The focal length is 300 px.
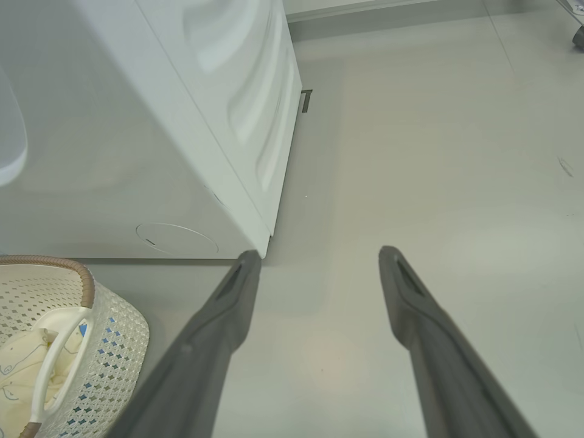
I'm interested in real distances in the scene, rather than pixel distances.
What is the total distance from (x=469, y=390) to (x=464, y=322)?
351mm

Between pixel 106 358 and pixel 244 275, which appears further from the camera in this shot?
pixel 106 358

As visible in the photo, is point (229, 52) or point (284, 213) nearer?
point (229, 52)

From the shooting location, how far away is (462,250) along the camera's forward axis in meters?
0.400

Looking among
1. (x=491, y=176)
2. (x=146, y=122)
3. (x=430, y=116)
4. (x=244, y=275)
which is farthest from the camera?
(x=430, y=116)

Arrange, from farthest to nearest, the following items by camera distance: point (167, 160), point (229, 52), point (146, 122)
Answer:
1. point (229, 52)
2. point (167, 160)
3. point (146, 122)

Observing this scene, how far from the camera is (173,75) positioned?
0.819ft

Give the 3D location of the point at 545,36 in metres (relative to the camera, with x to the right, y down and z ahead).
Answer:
(0.549, -0.397, 0.589)

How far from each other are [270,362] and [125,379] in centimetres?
17.7

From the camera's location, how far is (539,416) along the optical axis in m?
0.285

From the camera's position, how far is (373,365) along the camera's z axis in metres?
0.355

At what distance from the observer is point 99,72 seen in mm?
202

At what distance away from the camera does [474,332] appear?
0.343 meters

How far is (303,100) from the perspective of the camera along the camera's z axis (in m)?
0.664

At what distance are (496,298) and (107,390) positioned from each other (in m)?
0.475

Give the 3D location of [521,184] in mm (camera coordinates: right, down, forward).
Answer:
(349, -53, 428)

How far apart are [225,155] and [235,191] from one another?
0.145ft

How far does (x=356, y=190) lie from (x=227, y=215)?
0.790 feet

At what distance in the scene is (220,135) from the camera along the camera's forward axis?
0.320 meters

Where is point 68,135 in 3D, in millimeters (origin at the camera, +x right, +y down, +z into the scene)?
(-185, -69, 262)

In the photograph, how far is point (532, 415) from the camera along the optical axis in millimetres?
287

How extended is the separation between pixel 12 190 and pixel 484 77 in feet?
2.543

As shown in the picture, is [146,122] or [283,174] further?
[283,174]
